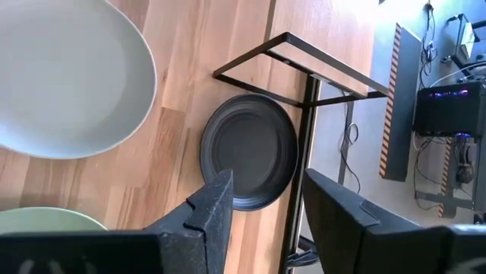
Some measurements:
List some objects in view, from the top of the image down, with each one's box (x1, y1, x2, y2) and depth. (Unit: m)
white plate: [0, 0, 156, 158]; 0.302 m
black metal frame: [443, 14, 486, 77]; 2.830 m
black metal frame: [213, 32, 388, 273]; 0.502 m
black electronic box: [413, 81, 486, 138]; 2.298 m
black plate: [200, 94, 298, 211]; 0.439 m
light green plate: [0, 207, 106, 234]; 0.274 m

